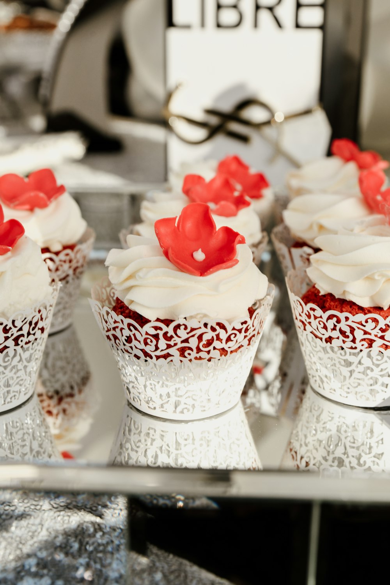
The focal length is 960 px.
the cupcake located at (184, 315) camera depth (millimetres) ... 406
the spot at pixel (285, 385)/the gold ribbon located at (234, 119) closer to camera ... spot at pixel (285, 385)
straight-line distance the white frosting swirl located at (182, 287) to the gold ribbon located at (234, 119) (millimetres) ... 333
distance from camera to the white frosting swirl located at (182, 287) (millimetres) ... 411
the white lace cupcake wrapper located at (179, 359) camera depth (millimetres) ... 416
